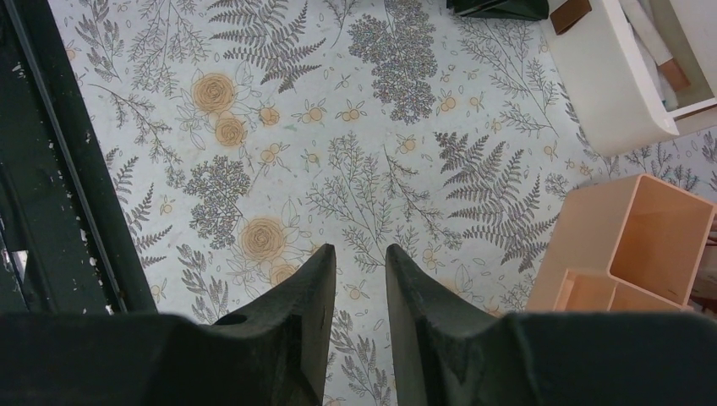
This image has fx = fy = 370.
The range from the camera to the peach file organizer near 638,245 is 12.5 inches.
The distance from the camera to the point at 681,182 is 14.5 inches.
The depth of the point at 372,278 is 13.3 inches.
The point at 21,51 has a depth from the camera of 13.3 inches.
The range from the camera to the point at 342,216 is 13.4 inches.
